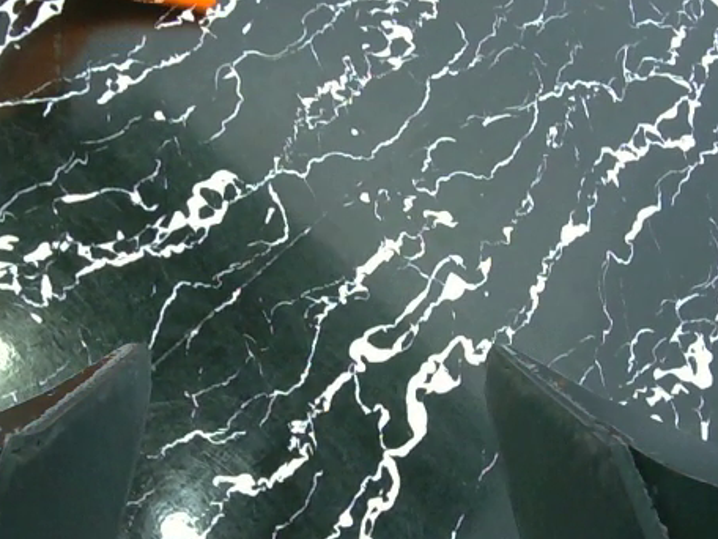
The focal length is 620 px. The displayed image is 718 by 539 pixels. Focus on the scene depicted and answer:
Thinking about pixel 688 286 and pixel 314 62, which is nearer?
pixel 314 62

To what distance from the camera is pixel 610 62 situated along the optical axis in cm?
52.8

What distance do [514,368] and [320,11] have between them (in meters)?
0.377

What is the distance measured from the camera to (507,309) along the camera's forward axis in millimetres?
400

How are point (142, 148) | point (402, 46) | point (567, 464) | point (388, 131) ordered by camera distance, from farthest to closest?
point (402, 46) > point (388, 131) > point (142, 148) > point (567, 464)

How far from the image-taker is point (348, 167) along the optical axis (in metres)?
0.401

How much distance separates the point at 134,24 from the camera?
1.272ft

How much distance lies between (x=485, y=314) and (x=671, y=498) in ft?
1.060

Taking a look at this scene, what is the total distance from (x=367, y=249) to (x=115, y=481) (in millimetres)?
272

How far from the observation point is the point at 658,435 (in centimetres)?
9.2

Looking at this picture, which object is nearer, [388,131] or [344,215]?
[344,215]

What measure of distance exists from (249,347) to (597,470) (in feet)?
0.858

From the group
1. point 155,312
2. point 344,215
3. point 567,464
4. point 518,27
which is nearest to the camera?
point 567,464

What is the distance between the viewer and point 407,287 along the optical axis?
38.2 centimetres

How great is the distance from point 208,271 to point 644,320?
29.8cm

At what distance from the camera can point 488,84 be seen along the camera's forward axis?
47.1 centimetres

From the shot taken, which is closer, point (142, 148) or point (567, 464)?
point (567, 464)

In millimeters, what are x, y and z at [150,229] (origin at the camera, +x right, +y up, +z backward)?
(-117, 23, -341)

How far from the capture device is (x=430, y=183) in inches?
16.44

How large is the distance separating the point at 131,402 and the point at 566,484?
9.0 cm

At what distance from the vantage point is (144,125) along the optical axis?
1.192 ft

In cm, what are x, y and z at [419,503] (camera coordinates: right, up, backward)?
(3.3, -12.7, -33.5)

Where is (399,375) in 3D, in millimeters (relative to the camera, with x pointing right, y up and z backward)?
(23, -62, -358)
